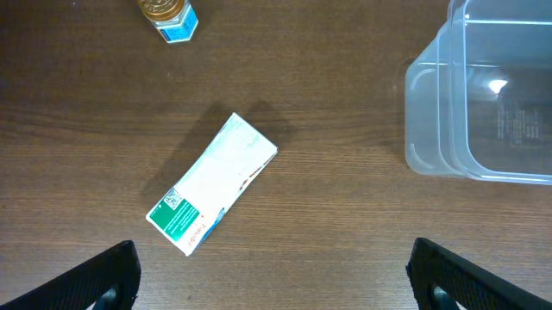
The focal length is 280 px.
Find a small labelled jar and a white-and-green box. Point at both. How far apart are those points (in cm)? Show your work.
Small labelled jar: at (171, 16), depth ≈ 25.1 cm
White-and-green box: at (188, 212), depth ≈ 23.3 cm
Gap in the image plane ≈ 17.4 cm
Depth gap = 25.1 - 23.3 = 1.8 cm
Distance = √(gap in the image plane² + depth gap²) = √(17.4² + 1.8²) = 17.5 cm
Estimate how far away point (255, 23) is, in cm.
29.1
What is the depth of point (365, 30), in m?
0.288
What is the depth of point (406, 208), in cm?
26.4
